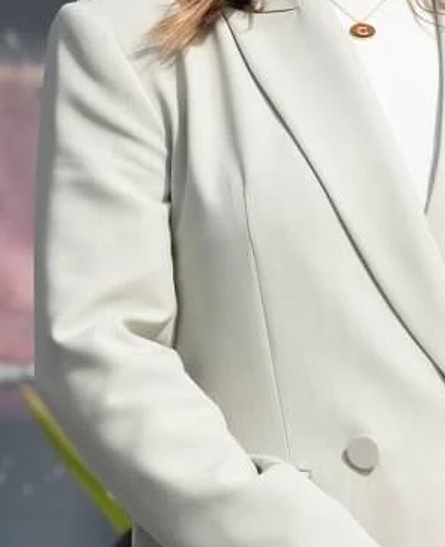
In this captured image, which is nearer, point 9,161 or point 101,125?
point 101,125

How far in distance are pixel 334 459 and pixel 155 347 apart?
0.72 feet

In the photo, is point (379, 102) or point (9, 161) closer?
point (379, 102)

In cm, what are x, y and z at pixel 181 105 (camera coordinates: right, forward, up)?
(-5, 471, 18)

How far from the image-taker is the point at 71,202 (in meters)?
4.62

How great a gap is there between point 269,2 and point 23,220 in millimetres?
5081

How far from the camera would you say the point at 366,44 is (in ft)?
16.0

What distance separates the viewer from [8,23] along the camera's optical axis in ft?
32.7

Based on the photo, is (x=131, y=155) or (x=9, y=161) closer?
(x=131, y=155)

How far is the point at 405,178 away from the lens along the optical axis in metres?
4.58

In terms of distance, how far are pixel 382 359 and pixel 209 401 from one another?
0.61ft

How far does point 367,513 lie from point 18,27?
18.4 ft

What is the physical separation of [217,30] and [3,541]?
202 inches

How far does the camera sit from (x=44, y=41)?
10.1 m

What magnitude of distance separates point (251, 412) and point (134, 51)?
470 mm

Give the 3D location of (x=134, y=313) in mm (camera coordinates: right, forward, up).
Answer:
(-93, 4534, -42)

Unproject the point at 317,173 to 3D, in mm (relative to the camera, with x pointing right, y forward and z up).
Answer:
(102, 4571, 106)

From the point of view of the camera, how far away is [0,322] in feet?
32.3

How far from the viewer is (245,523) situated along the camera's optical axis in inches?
170

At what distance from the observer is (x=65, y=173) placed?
4.66 metres

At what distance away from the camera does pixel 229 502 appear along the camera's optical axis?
432 centimetres
